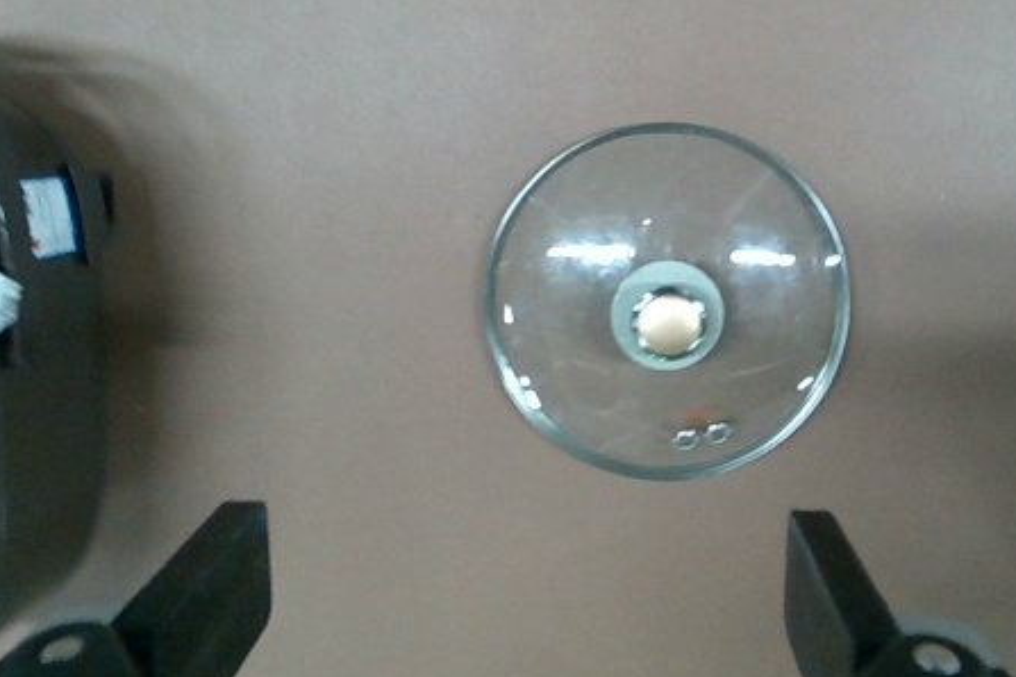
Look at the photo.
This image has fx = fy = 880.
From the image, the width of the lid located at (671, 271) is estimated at 24.1 centimetres.
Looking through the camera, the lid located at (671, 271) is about 55.1 centimetres away.
